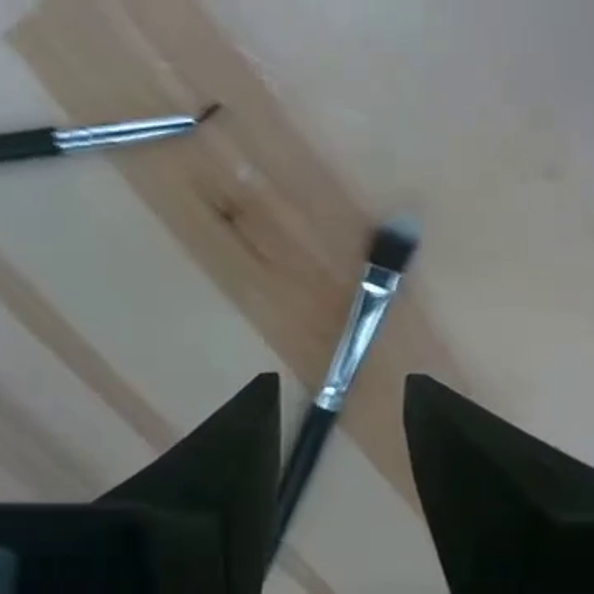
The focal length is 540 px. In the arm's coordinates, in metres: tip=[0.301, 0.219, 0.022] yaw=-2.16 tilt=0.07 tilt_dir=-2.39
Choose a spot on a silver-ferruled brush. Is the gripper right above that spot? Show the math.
Silver-ferruled brush: at (360, 324)
Spot straight below the gripper: (326, 332)
Error right in the picture ≈ 0.009 m
Error up in the picture ≈ 0.003 m
Picture right, in the arm's axes = (cos(yaw), sin(yaw)) = (cos(-2.16), sin(-2.16)) = (-0.556, -0.831)
Picture up, in the arm's axes = (-sin(yaw), cos(yaw)) = (0.831, -0.556)
Move = error right × picture right + error up × picture up = 0.009 × (-0.556, -0.831) + 0.003 × (0.831, -0.556) = (-0.003, -0.009) m
Goal = tip + move = (0.301, 0.219) + (-0.003, -0.009) = (0.298, 0.210) m
Length of the move = √((-0.003)² + (-0.009)²) = 0.009 m
Lined up (within 0.02 m)? 0.009 < 0.02, so yes
